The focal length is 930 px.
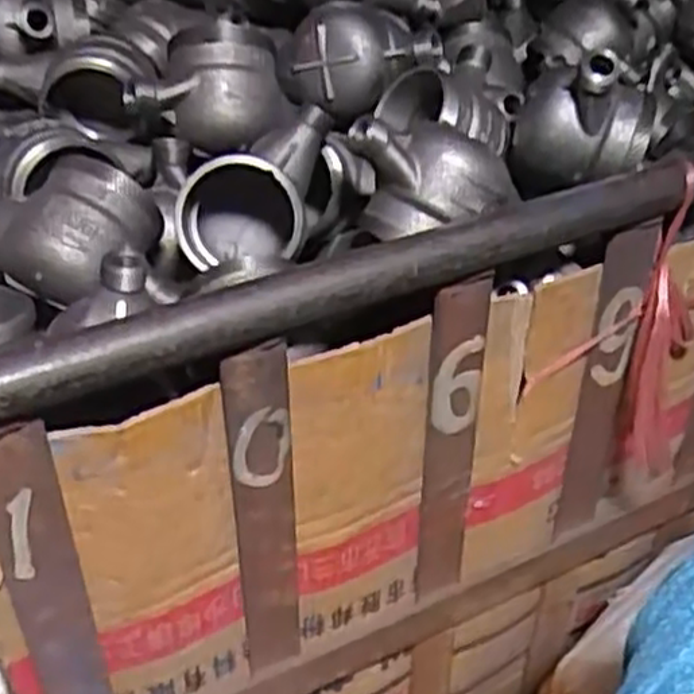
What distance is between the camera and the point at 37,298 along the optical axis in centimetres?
58.1

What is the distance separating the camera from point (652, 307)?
0.66 m

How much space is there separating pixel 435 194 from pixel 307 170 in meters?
0.11

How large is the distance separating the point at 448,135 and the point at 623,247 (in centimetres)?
14.3

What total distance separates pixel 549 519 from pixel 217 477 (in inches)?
12.70

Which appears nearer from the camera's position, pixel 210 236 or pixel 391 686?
pixel 210 236

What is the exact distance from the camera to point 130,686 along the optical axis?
2.048 feet

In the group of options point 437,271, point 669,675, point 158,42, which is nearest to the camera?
point 669,675

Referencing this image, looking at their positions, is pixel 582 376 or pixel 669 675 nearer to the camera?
pixel 669 675

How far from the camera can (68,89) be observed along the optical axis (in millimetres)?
700

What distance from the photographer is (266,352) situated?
1.725 ft

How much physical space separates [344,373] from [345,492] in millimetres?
100

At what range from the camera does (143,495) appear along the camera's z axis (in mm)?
537

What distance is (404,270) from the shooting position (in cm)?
53.3

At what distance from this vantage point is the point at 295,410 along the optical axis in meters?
0.57

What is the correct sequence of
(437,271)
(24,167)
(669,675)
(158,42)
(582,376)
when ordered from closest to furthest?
(669,675) < (437,271) < (24,167) < (582,376) < (158,42)

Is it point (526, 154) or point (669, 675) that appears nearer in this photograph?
point (669, 675)

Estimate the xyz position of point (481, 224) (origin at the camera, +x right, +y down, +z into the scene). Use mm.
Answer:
(81, -73, 563)

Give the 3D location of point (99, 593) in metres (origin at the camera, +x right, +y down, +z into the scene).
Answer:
(-0.149, 0.149, 0.557)

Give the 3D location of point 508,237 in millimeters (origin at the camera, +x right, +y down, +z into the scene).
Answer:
(96, -65, 557)

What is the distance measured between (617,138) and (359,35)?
0.642ft

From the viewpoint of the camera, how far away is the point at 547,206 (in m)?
0.58

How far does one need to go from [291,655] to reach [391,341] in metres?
0.27
